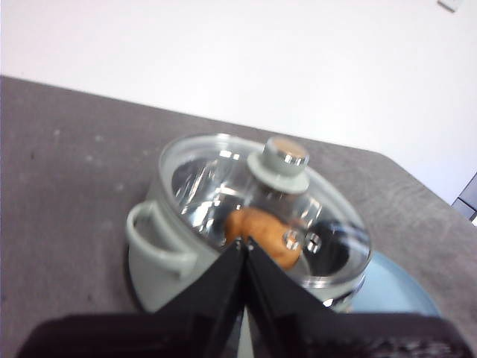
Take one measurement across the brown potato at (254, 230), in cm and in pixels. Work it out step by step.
Physical size ≈ 9.2 cm
Edge pixels: (227, 219), (300, 251)
Size in pixels = √((300 − 227)² + (251 − 219)²) = 80 px
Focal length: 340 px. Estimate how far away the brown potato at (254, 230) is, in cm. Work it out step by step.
Distance from the camera = focal length × physical size ÷ size in pixels = 340 × 9.2 ÷ 80 = 39.1 cm
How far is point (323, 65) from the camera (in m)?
0.935
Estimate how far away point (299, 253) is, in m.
0.384
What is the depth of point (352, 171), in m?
0.953
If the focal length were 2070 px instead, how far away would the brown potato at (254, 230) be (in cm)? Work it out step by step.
Distance from the camera = focal length × physical size ÷ size in pixels = 2070 × 9.2 ÷ 80 = 238.1 cm
